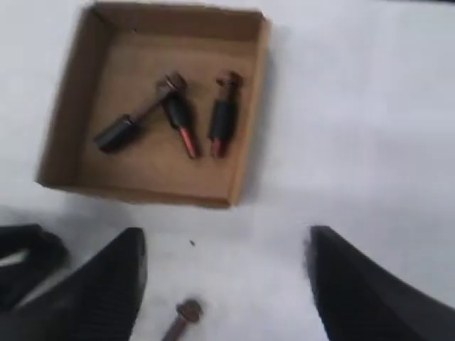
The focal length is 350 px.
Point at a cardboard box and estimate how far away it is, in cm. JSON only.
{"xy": [129, 44], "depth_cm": 32.1}
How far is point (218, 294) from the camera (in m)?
0.276
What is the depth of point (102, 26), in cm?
30.7
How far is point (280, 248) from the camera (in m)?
0.276
